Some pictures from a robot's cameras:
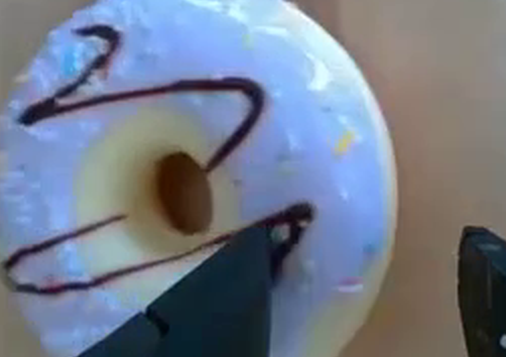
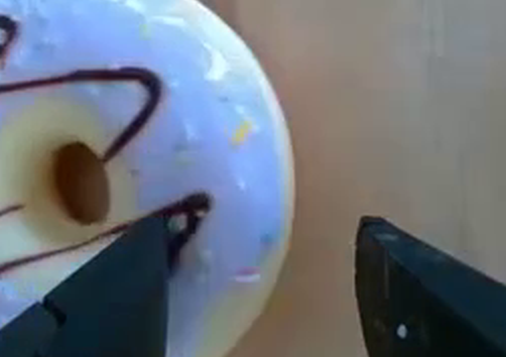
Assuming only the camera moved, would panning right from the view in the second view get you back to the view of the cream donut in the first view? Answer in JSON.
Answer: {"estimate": "no"}
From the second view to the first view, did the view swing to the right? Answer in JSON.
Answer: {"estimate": "no"}
